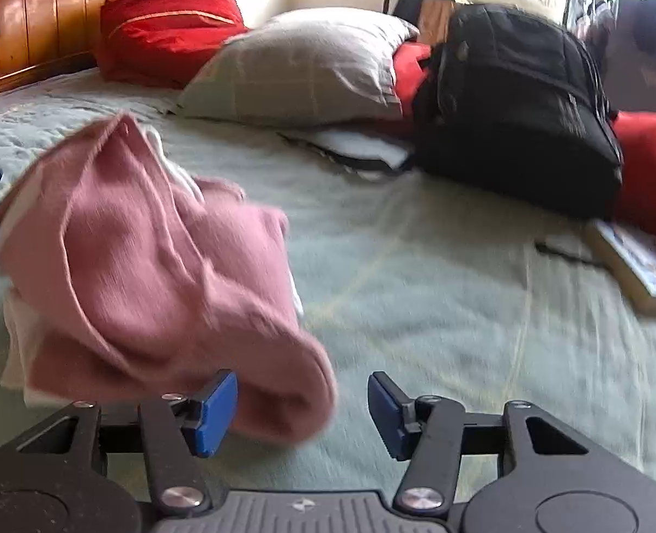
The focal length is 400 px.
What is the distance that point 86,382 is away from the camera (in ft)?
0.723

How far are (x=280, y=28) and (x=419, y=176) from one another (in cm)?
50.4

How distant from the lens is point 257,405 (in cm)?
20.8

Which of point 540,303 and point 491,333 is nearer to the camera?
point 491,333

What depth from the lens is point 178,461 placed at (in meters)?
0.063

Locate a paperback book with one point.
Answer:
(655, 266)

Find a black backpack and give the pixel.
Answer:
[514,114]

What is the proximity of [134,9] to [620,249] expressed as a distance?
52.65 inches

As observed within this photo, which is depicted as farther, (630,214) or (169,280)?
(630,214)

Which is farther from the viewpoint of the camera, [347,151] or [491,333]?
[347,151]

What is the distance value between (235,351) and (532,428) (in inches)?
5.50

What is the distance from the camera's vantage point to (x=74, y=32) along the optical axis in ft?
3.459

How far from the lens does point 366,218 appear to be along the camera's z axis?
471 mm

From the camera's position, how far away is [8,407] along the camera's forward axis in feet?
0.660

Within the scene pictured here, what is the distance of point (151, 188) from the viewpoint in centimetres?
23.8

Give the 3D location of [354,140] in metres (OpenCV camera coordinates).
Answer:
(0.048, -0.218, 0.680)

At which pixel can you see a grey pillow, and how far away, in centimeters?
(307,65), 67.8 centimeters

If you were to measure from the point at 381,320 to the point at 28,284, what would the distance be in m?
0.264

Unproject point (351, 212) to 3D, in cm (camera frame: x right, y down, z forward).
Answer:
(2.8, -6.5, 48.1)

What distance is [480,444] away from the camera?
3.32 inches
